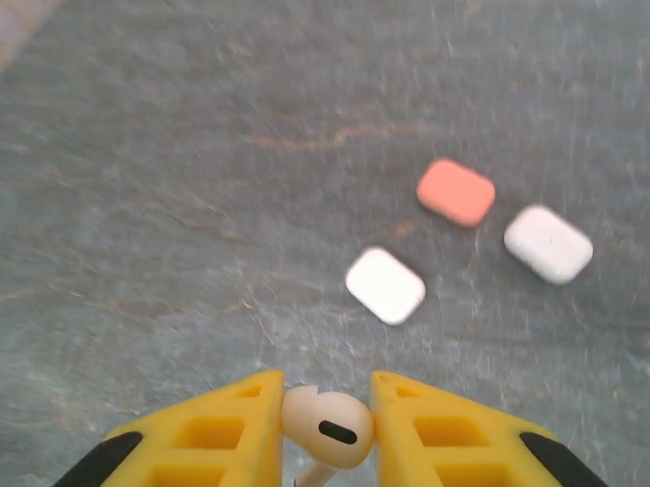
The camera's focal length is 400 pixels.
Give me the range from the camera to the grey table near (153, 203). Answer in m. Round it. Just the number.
0.39
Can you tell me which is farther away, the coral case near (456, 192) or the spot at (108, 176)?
spot at (108, 176)
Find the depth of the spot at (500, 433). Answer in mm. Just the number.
63
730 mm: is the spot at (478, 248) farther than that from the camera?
No.
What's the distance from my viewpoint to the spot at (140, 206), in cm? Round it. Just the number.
39
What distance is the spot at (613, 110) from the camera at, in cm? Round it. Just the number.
35
